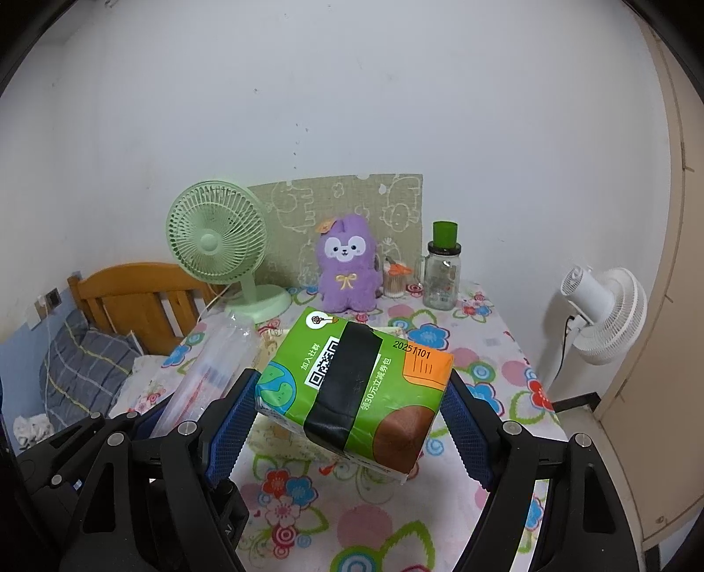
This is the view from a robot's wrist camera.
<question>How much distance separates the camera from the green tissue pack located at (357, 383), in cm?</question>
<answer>10 centimetres</answer>
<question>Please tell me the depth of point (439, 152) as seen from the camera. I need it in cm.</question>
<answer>54 centimetres</answer>
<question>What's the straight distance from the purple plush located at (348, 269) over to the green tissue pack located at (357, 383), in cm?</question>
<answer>48 centimetres</answer>
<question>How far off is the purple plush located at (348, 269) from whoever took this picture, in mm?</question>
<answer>570 millimetres</answer>
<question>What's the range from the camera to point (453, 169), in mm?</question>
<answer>555 millimetres</answer>
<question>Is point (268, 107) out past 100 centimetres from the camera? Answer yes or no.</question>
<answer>no</answer>
